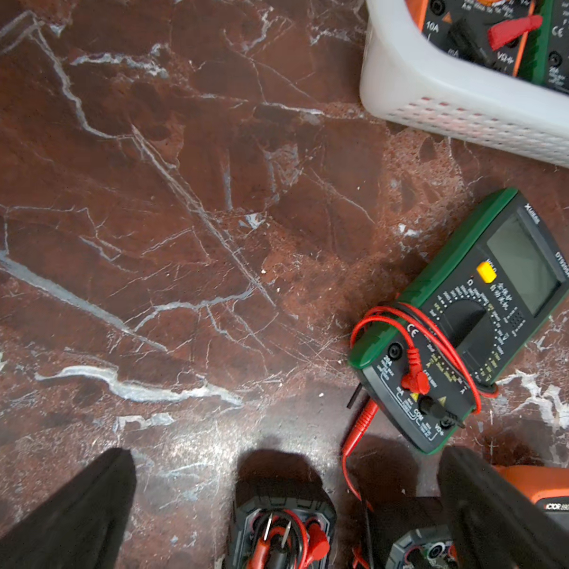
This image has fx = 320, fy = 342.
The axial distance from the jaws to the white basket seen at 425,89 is 8.1 centimeters.
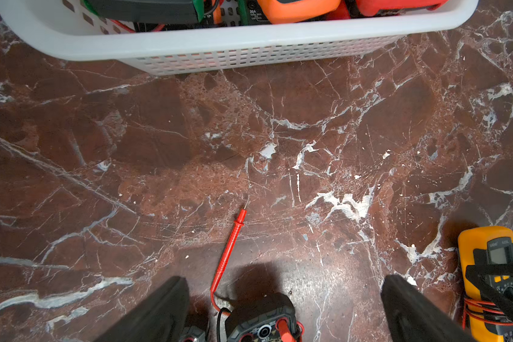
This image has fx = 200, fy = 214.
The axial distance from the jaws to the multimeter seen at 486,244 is 12.1 centimeters.
